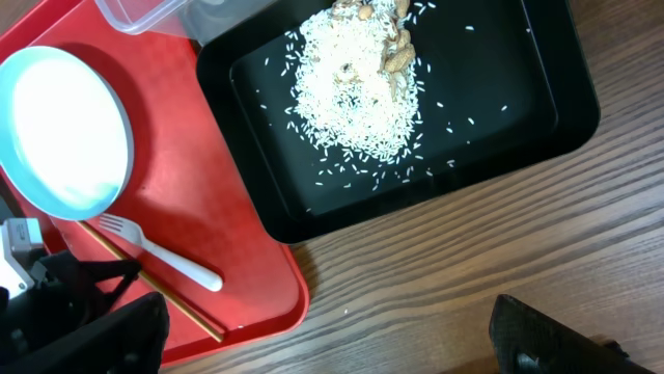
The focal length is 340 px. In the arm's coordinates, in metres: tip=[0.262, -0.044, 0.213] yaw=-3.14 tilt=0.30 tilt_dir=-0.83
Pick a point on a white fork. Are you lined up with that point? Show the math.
White fork: pixel (114, 223)
Going straight down, the gripper lands at: (379, 174)
Error right in the image ≈ -0.300 m
Error up in the image ≈ -0.072 m
Image right, in the arm's axes = (cos(yaw), sin(yaw)) = (cos(-3.14), sin(-3.14)) = (-1.000, -0.002)
Image up, in the arm's axes = (-sin(yaw), cos(yaw)) = (0.002, -1.000)
Move = error right · image right + error up · image up = -0.300 · (-1.000, -0.002) + (-0.072) · (0.002, -1.000) = (0.300, 0.073) m
Goal = tip + move = (0.262, -0.044) + (0.300, 0.073) = (0.562, 0.029) m
Length of the move = √(0.300² + 0.073²) = 0.309 m
Lined up (within 0.02 m)? 0.309 ≥ 0.02, so no
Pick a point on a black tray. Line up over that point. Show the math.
Black tray: pixel (513, 63)
Going straight down, the gripper lands at: (379, 174)
Error right in the image ≈ 0.101 m
Error up in the image ≈ 0.094 m
Image right, in the arm's axes = (cos(yaw), sin(yaw)) = (cos(-3.14), sin(-3.14)) = (-1.000, -0.002)
Image up, in the arm's axes = (-sin(yaw), cos(yaw)) = (0.002, -1.000)
Move = error right · image right + error up · image up = 0.101 · (-1.000, -0.002) + 0.094 · (0.002, -1.000) = (-0.101, -0.094) m
Goal = tip + move = (0.262, -0.044) + (-0.101, -0.094) = (0.161, -0.138) m
Length of the move = √((-0.101)² + (-0.094)²) = 0.138 m
Lined up before the move (within 0.02 m)? 0.138 ≥ 0.02, so no
